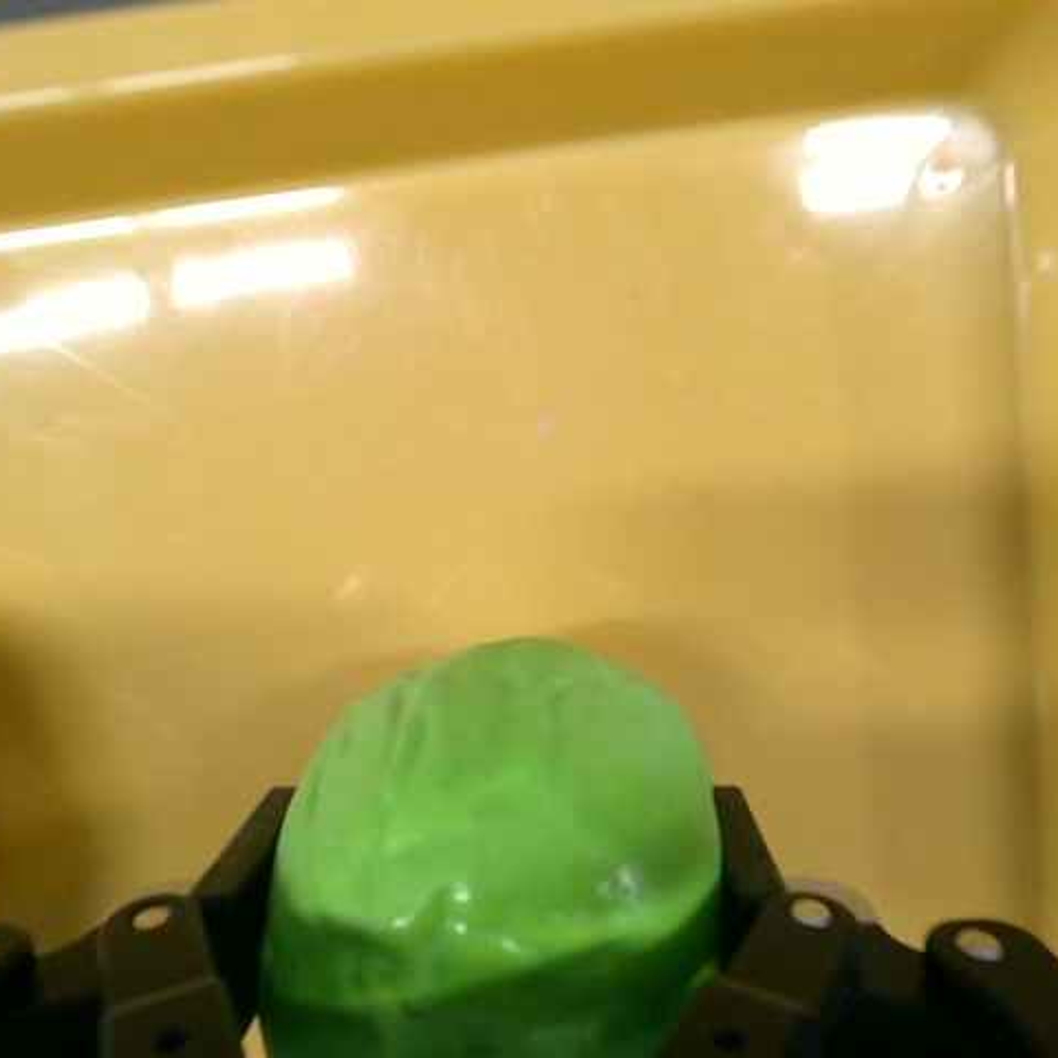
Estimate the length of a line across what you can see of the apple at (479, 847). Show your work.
Physical span: about 6.3 cm
Edge pixels: (278, 847), (719, 847)
Span in the image = 719 - 278 = 441 px
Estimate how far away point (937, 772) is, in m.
0.19
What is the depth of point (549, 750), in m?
0.12
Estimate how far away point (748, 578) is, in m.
0.19
